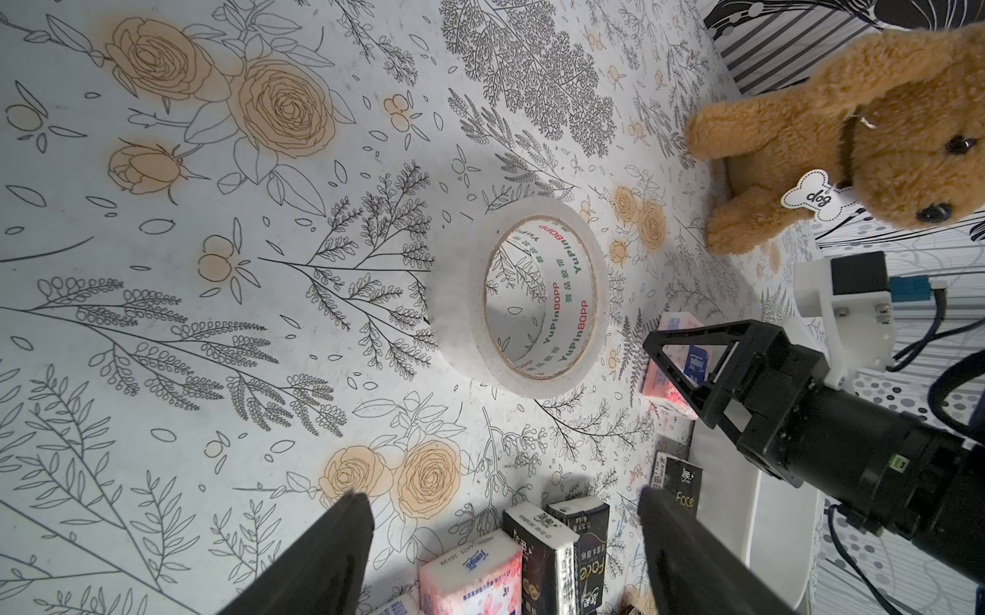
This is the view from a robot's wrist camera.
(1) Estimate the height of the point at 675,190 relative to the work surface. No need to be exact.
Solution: 0 inches.
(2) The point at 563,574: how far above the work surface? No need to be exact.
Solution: 2 inches.
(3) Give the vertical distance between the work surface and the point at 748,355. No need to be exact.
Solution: 4 inches.
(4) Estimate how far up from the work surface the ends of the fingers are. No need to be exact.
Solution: 4 inches.
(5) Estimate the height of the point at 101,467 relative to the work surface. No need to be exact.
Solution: 0 inches.
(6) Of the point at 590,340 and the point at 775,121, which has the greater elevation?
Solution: The point at 775,121.
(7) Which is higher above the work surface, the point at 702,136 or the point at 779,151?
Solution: The point at 779,151.
